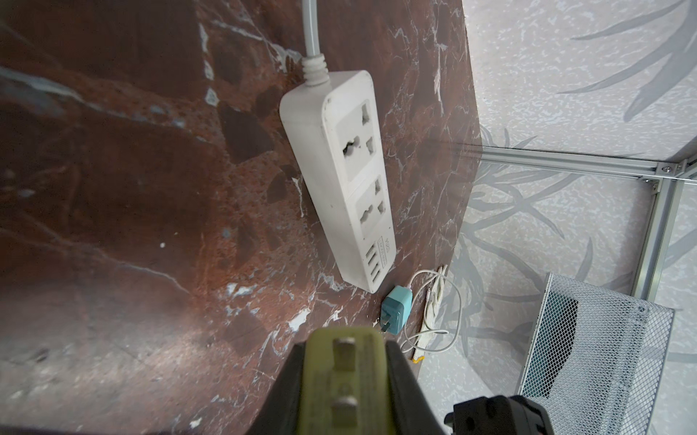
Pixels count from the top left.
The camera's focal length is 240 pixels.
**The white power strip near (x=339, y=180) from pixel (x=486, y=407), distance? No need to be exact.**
The straight-line distance between the white power strip near (x=339, y=180) and pixel (x=486, y=407) is 14 centimetres.

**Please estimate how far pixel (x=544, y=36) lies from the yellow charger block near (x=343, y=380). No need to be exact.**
From pixel (x=544, y=36) to the yellow charger block near (x=343, y=380) it is 51 centimetres.

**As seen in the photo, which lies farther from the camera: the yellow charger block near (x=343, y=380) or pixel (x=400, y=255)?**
Comparing the yellow charger block near (x=343, y=380) with pixel (x=400, y=255), the object at greater depth is pixel (x=400, y=255).

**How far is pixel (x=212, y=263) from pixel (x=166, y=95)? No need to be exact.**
The real-world distance between pixel (x=212, y=263) and pixel (x=166, y=95) is approximately 7 centimetres.

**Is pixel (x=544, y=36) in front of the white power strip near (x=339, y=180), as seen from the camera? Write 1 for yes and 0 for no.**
0

